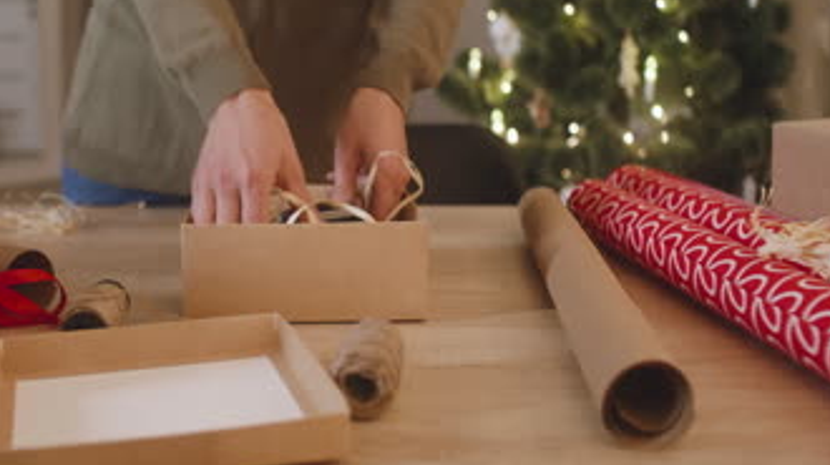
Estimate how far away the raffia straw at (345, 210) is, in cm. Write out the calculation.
Opposite edges: (275, 222), (419, 169)
True size ≈ 14.2 cm
Size in pixels = sqrt((419 - 275)^2 + (222 - 169)^2) = 153 px
Focal length ≈ 1110 px
Distance = focal length * true size / size in pixels = 1110 * 14.2 / 153 = 103.0 cm
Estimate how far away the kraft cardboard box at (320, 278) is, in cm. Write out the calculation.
Opposite edges: (180, 275), (430, 270)
True size ≈ 20.5 cm
Size in pixels = sqrt((430 - 180)^2 + (275 - 270)^2) = 250 px
Distance = focal length * true size / size in pixels = 1110 * 20.5 / 250 = 91.0 cm
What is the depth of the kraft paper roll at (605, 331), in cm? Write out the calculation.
Opposite edges: (520, 199), (680, 434)
True size ≈ 17.3 cm
Size in pixels = sqrt((680 - 520)^2 + (434 - 199)^2) = 284 px
Distance = focal length * true size / size in pixels = 1110 * 17.3 / 284 = 67.6 cm
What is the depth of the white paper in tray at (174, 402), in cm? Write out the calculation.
Opposite edges: (11, 421), (292, 392)
True size ≈ 17.5 cm
Size in pixels = sqrt((292 - 11)^2 + (421 - 392)^2) = 282 px
Distance = focal length * true size / size in pixels = 1110 * 17.5 / 282 = 68.9 cm
